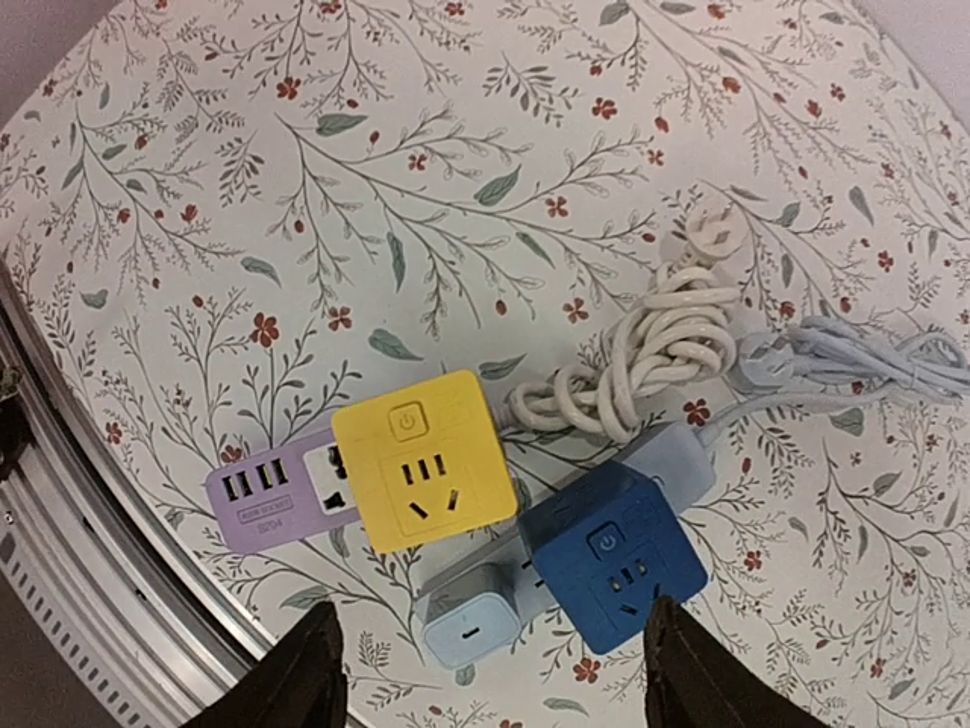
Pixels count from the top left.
Left/right offset of the plug located at (608, 545) with respect to the end effector?
[a] right by 4.6 cm
[b] left by 4.6 cm
a
How far must I push the gripper forward so the fingertips line up with the yellow cube socket located at (422, 455)?
[a] 9.4 cm
[b] 4.3 cm
[c] 20.7 cm
a
Is the gripper going to be short of the purple power strip located at (288, 493) even after moving 30 cm in the direction it points?
[a] No
[b] Yes
a
distance left right from fingers to the yellow cube socket located at (422, 455)?
[a] right by 2.5 cm
[b] left by 2.5 cm
b
What left-right shift would put the TCP in line with the purple power strip located at (288, 493)?
[a] left by 10.1 cm
[b] right by 10.1 cm
a
